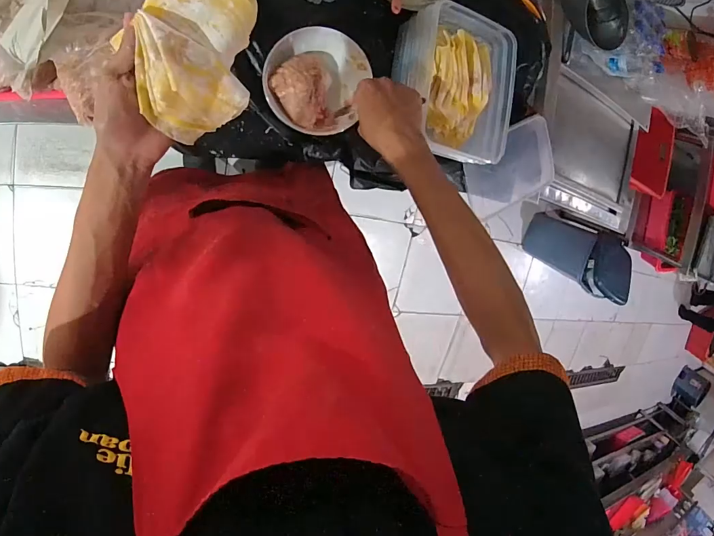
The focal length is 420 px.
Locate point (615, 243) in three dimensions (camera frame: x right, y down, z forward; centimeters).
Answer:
(120.1, -12.0, 165.7)

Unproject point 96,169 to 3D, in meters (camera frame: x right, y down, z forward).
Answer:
(-0.220, -0.089, 0.304)

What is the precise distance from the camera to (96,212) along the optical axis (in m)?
0.317

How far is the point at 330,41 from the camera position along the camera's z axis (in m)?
0.600

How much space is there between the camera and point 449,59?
540 millimetres

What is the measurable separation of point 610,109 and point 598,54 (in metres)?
0.202

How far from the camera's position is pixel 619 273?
5.416 ft

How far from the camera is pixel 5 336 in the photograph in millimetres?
1216

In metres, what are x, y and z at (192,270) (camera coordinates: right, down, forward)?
(-0.145, 0.001, 0.349)

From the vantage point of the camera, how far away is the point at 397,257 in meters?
1.829

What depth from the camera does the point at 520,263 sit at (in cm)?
212.9

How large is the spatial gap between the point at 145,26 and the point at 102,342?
0.293 metres

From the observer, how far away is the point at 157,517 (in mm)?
161

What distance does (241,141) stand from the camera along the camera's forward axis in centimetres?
60.3

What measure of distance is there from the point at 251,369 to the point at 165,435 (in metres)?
0.068
